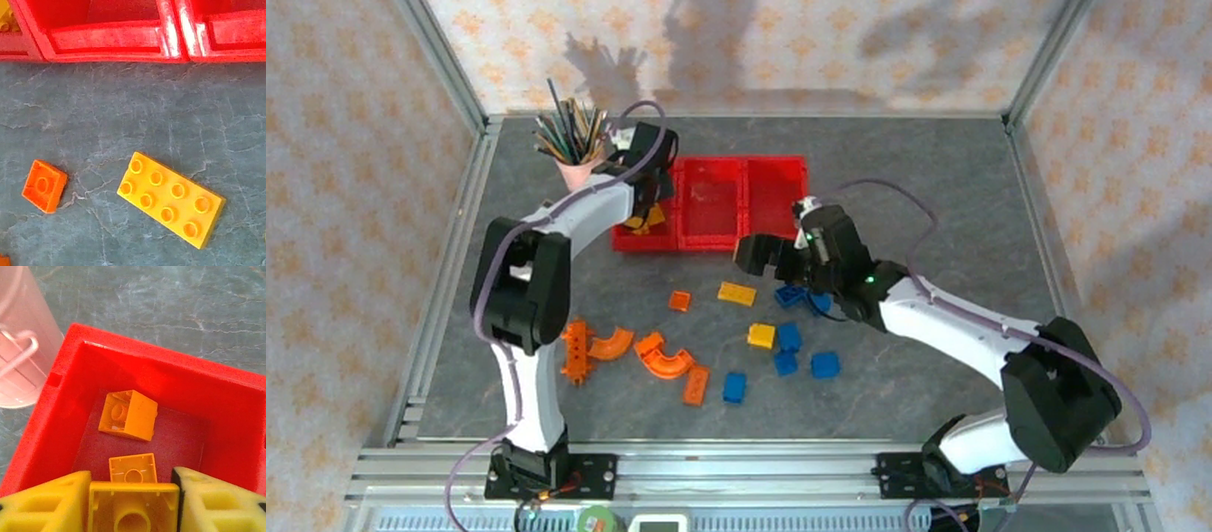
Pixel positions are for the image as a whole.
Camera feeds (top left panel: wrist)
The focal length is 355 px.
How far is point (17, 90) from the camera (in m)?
0.346
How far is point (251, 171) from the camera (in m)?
0.201
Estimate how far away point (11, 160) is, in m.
0.327
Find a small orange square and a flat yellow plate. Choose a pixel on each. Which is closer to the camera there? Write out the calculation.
Small orange square: pixel (43, 186), depth ≈ 28.5 cm
Flat yellow plate: pixel (168, 199), depth ≈ 21.7 cm
Comparison: 21.7 < 28.5
Closer: flat yellow plate
